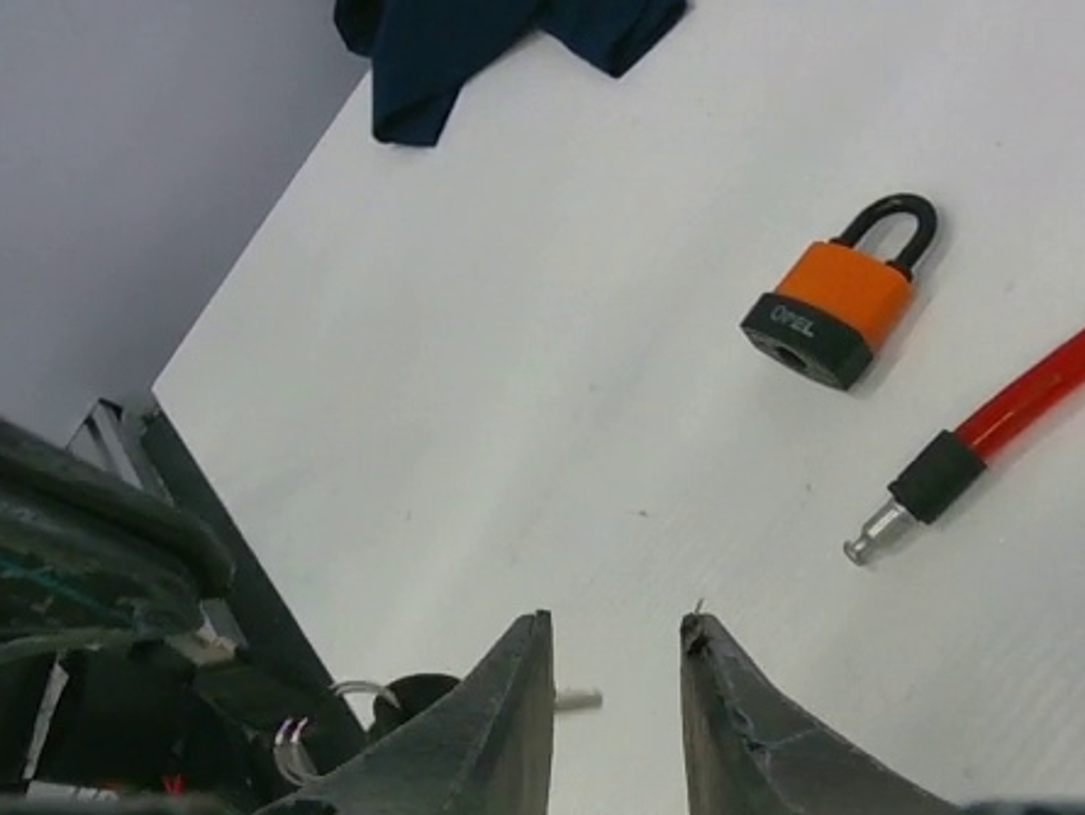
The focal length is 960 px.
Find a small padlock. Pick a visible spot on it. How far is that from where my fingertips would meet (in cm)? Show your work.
Where the fingertips would meet: at (617, 630), depth ≈ 14.9 cm
Small padlock: at (827, 323), depth ≈ 31.2 cm
Ahead = object depth - fingertip depth = 31.2 - 14.9 = 16.3 cm
Right of the fingertips ≈ 6.7 cm
Down from the fingertips ≈ -8.2 cm
Distance = √(ahead² + right² + down²) = √(16.3² + 6.7² + (-8.2)²) = 19.4 cm
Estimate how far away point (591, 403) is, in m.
0.395
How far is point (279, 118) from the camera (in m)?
0.644
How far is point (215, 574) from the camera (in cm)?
14.0
